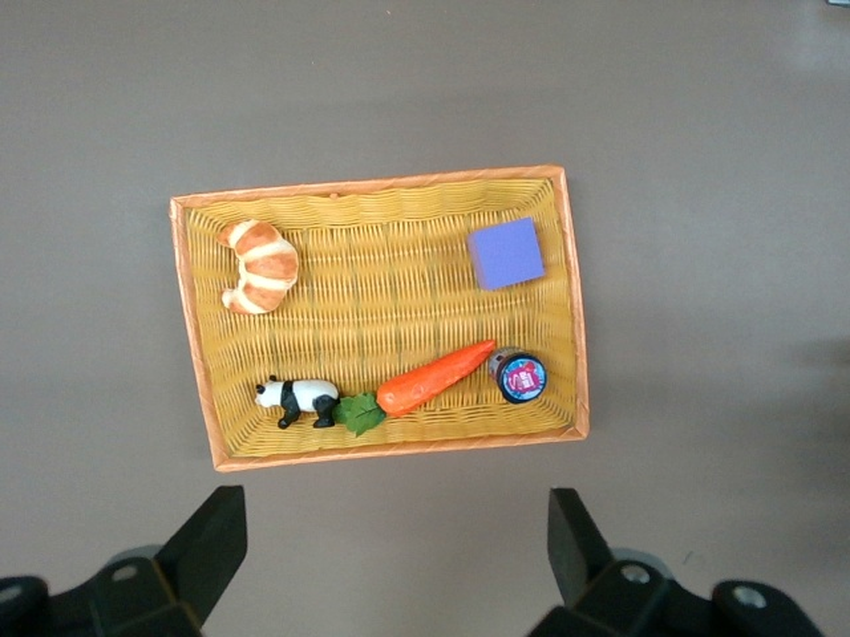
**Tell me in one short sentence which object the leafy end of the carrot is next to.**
The leafy end of the carrot is next to the toy panda.

**How much further along its pointing direction must the tool tip go to reach the level of the yellow tray at (372, 183)? Roughly is fine.**
0.36 meters.

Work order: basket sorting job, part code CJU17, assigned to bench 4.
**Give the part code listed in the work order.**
CJU17

**In the gripper's own frame, where vertically is the yellow tray at (372, 183) compared with the gripper's line of pointing? Roughly is fine.**
Up by 0.17 meters.

**How far left or right of the fingertips is the yellow tray at (372, 183)? Roughly is fine.**
Left by 0.05 meters.

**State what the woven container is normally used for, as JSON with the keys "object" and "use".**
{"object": "woven basket", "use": "holding or carrying items"}

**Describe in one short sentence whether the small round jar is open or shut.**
The small round jar is shut.

